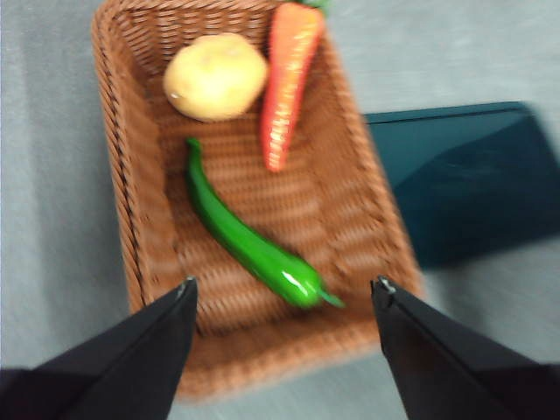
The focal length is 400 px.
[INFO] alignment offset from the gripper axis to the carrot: 1.0 cm to the right, then 10.2 cm up
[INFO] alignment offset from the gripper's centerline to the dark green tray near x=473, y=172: 20.1 cm to the right, then 4.2 cm down
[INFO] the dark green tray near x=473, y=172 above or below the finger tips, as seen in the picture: above
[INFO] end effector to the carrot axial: 28.1 cm
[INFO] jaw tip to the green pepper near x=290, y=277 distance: 16.7 cm
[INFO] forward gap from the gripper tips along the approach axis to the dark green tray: 31.3 cm
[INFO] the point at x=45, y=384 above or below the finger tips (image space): below
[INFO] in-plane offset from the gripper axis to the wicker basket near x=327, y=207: 3.6 cm to the right, then 5.1 cm down
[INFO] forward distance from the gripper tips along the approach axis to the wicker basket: 22.9 cm
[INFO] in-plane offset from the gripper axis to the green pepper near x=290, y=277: 0.2 cm to the right, then 7.6 cm down
